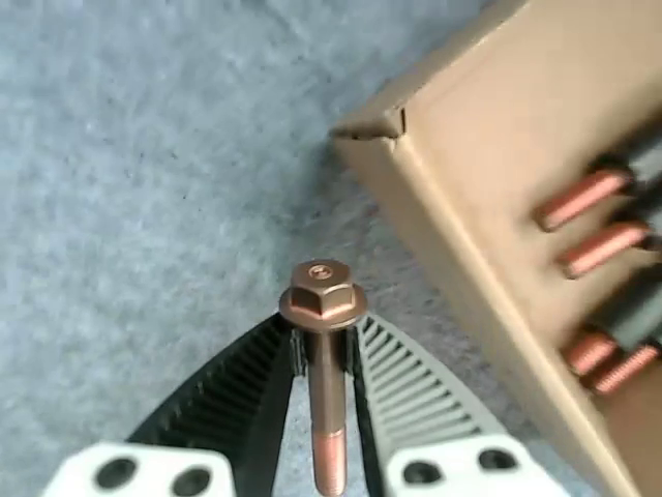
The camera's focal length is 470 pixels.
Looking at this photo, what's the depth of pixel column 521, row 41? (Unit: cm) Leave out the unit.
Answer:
14.7
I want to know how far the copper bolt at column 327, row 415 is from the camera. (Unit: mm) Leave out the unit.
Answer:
117
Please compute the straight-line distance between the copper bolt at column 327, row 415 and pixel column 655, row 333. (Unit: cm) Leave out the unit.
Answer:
13.3
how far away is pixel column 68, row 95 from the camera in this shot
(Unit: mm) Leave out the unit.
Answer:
127
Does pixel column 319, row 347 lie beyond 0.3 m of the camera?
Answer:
No.
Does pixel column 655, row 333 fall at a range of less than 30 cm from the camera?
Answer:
Yes.
